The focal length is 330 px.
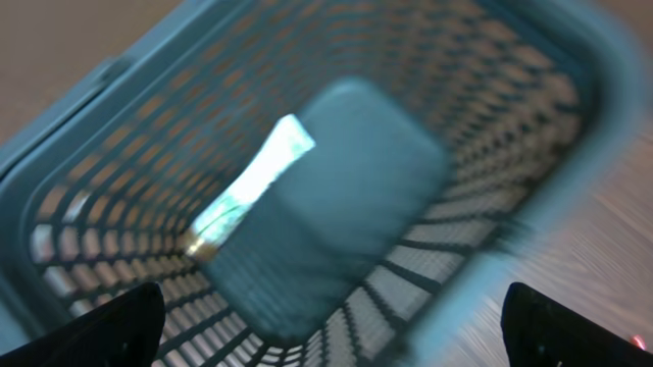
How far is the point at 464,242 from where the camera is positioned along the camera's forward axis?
0.259 metres

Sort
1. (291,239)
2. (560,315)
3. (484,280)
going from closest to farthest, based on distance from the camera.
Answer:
(560,315) < (484,280) < (291,239)

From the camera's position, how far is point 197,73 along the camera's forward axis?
0.287 metres

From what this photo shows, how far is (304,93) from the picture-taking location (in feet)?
1.496

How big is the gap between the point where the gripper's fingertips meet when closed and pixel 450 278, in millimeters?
161

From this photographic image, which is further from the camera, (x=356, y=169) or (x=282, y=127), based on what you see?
(x=356, y=169)

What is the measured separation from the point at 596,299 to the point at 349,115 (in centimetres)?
42.8

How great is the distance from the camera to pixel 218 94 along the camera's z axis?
1.079 ft

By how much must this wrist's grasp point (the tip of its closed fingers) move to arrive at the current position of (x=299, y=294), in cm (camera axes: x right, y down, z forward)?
(-3.7, 11.2, 34.4)

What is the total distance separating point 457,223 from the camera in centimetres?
30.7

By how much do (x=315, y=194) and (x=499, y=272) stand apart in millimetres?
294

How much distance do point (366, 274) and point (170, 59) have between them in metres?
0.330

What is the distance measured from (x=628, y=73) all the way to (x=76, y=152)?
0.401 meters

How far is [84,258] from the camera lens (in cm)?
28.3

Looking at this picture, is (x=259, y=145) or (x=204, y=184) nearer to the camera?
(x=204, y=184)

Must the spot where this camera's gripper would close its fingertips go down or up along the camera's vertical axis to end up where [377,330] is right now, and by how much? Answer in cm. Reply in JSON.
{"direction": "down", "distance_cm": 8.1}

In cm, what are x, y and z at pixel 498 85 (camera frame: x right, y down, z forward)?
(16.5, -9.6, 31.9)

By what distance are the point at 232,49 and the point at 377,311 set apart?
0.269 metres

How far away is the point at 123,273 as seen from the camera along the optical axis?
314 mm

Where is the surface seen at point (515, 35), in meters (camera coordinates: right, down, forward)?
(0.155, -0.123, 0.270)

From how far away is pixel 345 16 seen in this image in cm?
38.0

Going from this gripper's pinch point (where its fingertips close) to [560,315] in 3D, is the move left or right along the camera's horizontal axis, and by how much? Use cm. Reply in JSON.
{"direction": "right", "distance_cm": 5.1}

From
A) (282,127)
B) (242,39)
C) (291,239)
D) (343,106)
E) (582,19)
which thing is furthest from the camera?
(343,106)

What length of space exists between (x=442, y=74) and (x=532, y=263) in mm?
300

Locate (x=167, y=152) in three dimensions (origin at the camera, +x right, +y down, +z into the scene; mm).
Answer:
(-162, -33, 334)

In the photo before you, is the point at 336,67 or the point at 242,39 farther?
the point at 336,67

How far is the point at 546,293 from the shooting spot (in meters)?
0.456
